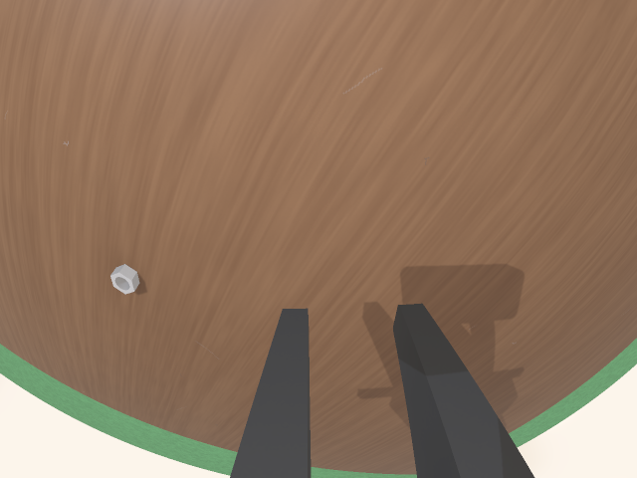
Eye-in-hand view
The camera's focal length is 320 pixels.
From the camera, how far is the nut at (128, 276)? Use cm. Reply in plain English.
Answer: The camera sees the nut at (128, 276) at a depth of 16.8 cm.
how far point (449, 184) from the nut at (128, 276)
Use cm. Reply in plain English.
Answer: Taking depth into account, point (449, 184) and the nut at (128, 276) are 18.5 cm apart.
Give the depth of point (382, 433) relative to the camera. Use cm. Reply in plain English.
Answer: Measured from the camera, point (382, 433) is 30.8 cm away.
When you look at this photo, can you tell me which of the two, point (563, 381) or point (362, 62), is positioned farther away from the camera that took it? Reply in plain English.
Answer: Of point (563, 381) and point (362, 62), the one with the larger depth is point (563, 381).
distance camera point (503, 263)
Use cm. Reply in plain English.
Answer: As far as I can tell, point (503, 263) is 16.9 cm from the camera.
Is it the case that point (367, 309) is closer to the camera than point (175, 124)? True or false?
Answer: False
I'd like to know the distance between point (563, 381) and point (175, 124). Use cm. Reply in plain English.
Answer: Straight-line distance, point (563, 381) to point (175, 124): 44.2 cm.
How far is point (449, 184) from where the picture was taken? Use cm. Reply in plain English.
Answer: The camera sees point (449, 184) at a depth of 14.2 cm.
